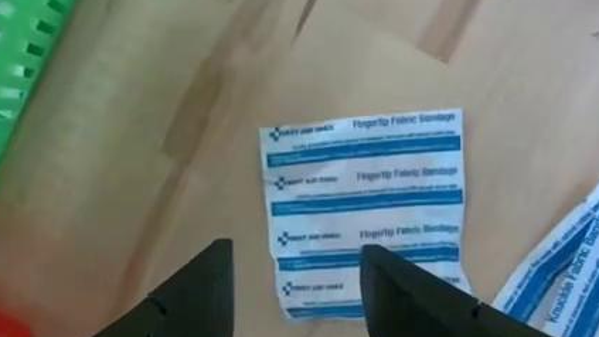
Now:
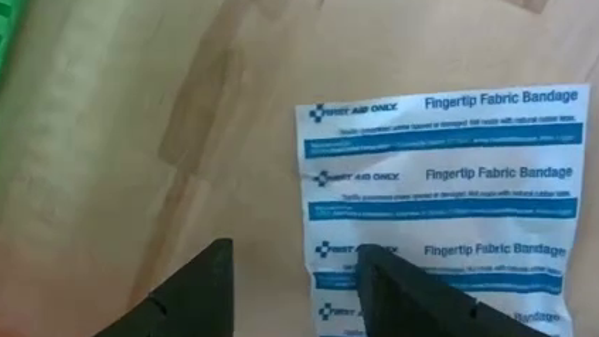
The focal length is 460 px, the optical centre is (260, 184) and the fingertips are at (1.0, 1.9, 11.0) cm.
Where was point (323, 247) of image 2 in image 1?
[283, 237]
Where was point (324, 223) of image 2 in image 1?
[284, 217]
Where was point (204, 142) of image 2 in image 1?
[197, 143]
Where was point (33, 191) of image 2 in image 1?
[55, 173]
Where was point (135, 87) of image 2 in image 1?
[146, 95]
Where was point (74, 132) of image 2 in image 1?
[93, 127]
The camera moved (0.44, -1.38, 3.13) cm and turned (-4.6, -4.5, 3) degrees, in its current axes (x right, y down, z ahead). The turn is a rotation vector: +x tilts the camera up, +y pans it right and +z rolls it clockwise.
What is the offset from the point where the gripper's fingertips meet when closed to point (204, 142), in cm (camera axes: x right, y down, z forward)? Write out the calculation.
Match in image 1: (197, 143)
Lens distortion: small
With the camera's turn undone = (197, 143) rotated by (4.6, 4.5, -3) degrees = (230, 108)
Disparity in y = 108 − 142 = -34 px
Pixels from centre = 108 − 184 = -76 px
Depth = (focal length × move down − pixels from centre × move ahead) / disparity = (460 × (-1.38) − (-76) × 3.13) / (-34) = (-634.8 − (-237.88)) / (-34) = -396.92 / (-34) = 11.7 cm
Right of the camera = (x − centre x) × depth / focal length = (204 − 260) × 11.7 / 460 = -1.4 cm
Down from the camera = (y − centre y) × depth / focal length = (142 − 184) × 11.7 / 460 = -1.1 cm
From the fingertips = (right, down, depth) − fingertips = (-1.4, -1.1, 11.7) − (1.0, 1.9, 11.0) = (-2.4, -3.0, 0.7) cm
If I closed now, would that point be between the fingertips? no
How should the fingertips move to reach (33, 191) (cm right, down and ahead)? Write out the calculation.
Match in image 1: (55, 173)
Lens distortion: small
With the camera's turn undone = (55, 173) rotated by (4.6, 4.5, -3) degrees = (95, 146)
Disparity in x = 95 − 33 = 62 px
Pixels from centre = 95 − 260 = -165 px
Depth = (focal length × move right − pixels from centre × move ahead) / disparity = (460 × 0.44 − (-165) × 3.13) / 62 = (202.4 − (-516.45)) / 62 = 718.85 / 62 = 11.6 cm
Right of the camera = (x − centre x) × depth / focal length = (33 − 260) × 11.6 / 460 = -5.7 cm
Down from the camera = (y − centre y) × depth / focal length = (191 − 184) × 11.6 / 460 = 0.2 cm
From the fingertips = (right, down, depth) − fingertips = (-5.7, 0.2, 11.6) − (1.0, 1.9, 11.0) = (-6.7, -1.7, 0.6) cm
If I closed now, would that point be between the fingertips? no
